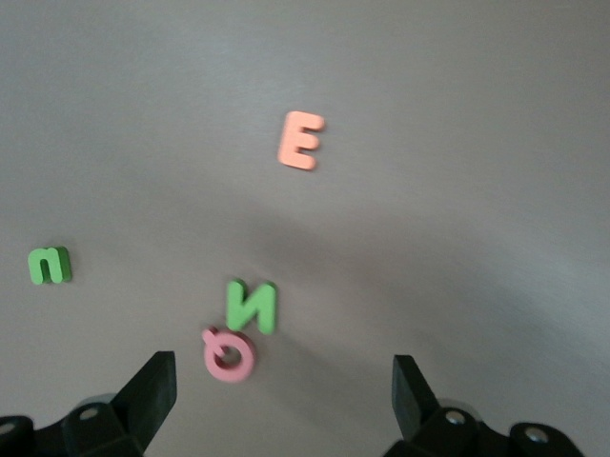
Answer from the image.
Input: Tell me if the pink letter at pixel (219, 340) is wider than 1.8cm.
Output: Yes.
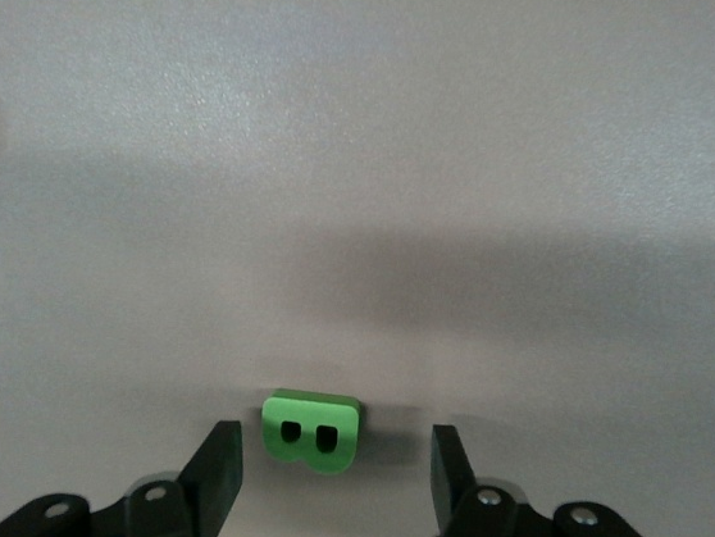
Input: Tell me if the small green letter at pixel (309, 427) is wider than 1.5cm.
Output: Yes.
